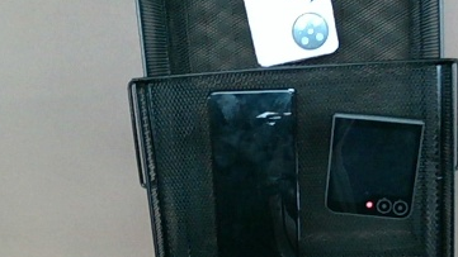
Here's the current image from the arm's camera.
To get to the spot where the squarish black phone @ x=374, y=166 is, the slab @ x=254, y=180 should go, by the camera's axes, 9.8 centimeters right, 1.2 centimeters up and 1.0 centimeters back.
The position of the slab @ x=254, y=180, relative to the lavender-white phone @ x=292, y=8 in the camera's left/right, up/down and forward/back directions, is 3.2 centimeters left, 15.1 centimeters down and 2.5 centimeters back.
